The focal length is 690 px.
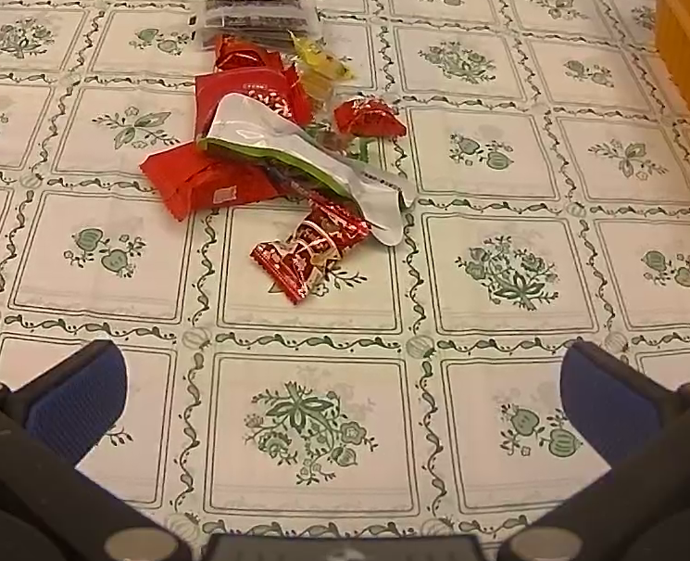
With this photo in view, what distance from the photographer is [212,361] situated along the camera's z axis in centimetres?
30.2

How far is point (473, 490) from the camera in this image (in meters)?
0.280

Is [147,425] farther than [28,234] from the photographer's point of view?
No

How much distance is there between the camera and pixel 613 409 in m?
0.115

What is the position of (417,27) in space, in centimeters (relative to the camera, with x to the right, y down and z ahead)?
(5.2, -17.9, 47.0)

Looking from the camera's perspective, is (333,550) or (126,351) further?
(126,351)

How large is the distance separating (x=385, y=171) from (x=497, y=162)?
0.069 metres

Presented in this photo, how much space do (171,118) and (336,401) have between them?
0.645 feet

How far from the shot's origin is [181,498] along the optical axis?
26.5 cm

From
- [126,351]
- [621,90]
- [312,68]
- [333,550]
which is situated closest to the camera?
[333,550]

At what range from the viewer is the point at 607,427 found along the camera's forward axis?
0.384ft

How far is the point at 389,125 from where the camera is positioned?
0.388 m

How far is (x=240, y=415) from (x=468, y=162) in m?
0.200

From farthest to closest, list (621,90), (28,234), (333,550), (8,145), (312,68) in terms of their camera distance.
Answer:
(621,90) > (312,68) > (8,145) > (28,234) > (333,550)

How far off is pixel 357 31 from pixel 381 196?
0.169 metres

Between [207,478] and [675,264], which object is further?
[675,264]

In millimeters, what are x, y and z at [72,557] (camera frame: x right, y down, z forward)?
(-28, 30, 64)

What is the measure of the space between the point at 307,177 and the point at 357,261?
0.158ft

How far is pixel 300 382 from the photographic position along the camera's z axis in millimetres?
302

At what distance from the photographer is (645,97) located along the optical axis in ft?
1.498

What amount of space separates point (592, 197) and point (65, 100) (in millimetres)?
321

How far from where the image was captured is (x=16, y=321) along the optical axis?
11.74 inches

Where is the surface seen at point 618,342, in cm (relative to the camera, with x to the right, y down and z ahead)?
(13.7, 3.4, 33.0)
